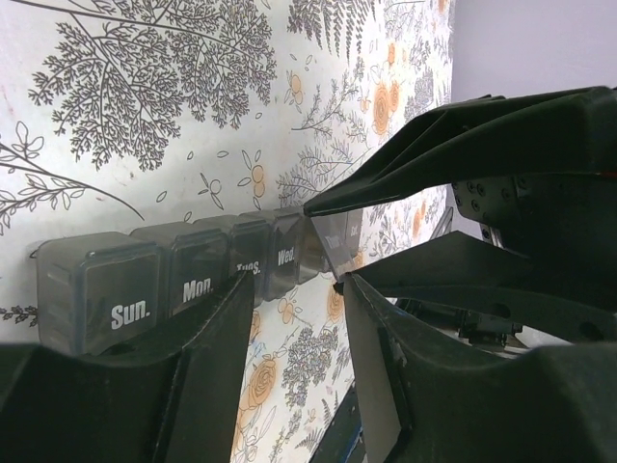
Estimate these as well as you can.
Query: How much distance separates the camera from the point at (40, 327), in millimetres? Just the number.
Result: 106
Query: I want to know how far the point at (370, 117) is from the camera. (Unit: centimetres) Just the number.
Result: 32.0
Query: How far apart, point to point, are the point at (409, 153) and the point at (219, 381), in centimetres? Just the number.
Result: 12.8
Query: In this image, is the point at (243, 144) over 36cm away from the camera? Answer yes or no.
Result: no
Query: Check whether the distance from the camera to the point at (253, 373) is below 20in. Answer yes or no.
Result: yes
